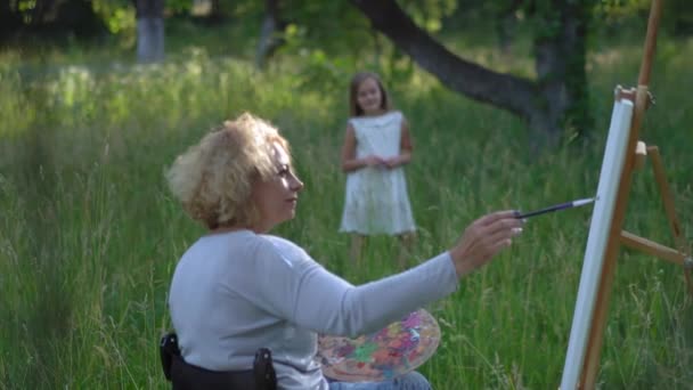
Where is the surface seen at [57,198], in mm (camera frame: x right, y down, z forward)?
(-1192, 16, 4254)

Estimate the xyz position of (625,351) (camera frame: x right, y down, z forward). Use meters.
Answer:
(0.98, 0.55, 3.64)

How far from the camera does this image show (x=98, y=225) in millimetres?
3600

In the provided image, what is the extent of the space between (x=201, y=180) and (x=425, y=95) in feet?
33.6

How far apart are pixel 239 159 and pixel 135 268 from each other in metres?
1.89

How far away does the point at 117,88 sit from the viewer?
10242mm

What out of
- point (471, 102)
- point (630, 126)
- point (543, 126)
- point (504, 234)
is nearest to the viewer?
point (504, 234)

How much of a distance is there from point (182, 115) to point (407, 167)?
235 centimetres

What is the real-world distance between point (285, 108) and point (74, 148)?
434 cm

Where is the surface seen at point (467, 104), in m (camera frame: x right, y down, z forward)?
(1.31, -0.98, 11.12)

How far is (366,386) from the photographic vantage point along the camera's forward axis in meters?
2.45

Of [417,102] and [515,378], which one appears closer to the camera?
[515,378]

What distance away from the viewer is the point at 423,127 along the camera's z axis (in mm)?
9445

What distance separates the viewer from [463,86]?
26.0 feet

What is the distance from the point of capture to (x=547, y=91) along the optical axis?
25.4 feet

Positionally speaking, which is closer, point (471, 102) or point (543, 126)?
point (543, 126)

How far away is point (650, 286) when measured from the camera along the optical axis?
4.02 metres

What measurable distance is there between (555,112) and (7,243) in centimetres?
501

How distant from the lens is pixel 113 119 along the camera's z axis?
7.72 meters

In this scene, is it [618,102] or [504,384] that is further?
[504,384]

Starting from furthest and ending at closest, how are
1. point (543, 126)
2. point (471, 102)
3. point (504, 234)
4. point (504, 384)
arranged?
point (471, 102) → point (543, 126) → point (504, 384) → point (504, 234)

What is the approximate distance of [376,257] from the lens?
4527 mm

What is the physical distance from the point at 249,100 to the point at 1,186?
4341mm
